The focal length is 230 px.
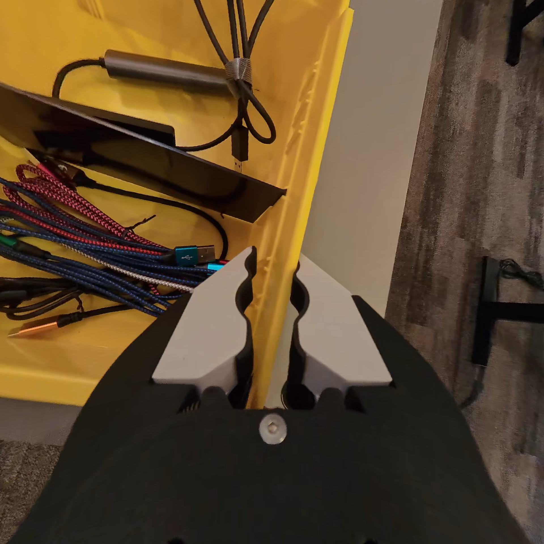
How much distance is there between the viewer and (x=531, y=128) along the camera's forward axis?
55.62 inches

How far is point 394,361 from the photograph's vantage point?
6.8cm

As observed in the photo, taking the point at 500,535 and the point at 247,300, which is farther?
the point at 247,300

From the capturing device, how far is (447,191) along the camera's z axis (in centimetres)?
119.5

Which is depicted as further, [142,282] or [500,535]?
[142,282]

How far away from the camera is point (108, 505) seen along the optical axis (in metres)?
0.039

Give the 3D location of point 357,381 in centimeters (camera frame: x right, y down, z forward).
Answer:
(2.4, 3.0, 6.3)

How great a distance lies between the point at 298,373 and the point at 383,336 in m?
0.031

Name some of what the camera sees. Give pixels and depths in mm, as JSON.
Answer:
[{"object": "grey table", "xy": [368, 176], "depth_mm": 251}, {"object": "yellow bin", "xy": [318, 123], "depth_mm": 128}, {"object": "teal-collared plug", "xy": [193, 255], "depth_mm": 168}, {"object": "grey USB hub", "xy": [165, 72], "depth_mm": 181}, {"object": "black divider", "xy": [176, 176], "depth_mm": 149}]

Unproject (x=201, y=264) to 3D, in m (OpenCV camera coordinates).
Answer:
(-0.054, -0.006, 0.175)

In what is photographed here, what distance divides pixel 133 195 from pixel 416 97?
336 millimetres

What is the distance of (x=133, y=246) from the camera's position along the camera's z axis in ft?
0.544

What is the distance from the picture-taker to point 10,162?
0.156m

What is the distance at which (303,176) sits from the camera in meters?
0.127

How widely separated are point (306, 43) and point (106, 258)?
217 millimetres

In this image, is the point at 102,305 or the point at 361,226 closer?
the point at 102,305

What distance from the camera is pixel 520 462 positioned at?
3.916ft

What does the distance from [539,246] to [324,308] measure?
2.009m
